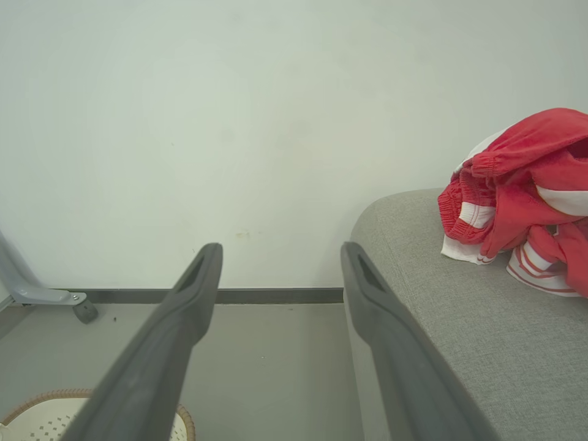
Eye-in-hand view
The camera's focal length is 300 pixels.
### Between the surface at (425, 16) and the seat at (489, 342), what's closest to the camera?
the seat at (489, 342)

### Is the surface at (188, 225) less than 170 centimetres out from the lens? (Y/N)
Y

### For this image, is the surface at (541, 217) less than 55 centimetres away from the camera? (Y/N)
Y

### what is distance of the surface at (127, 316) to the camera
about 77.6 centimetres

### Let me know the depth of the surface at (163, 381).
about 6.6 centimetres

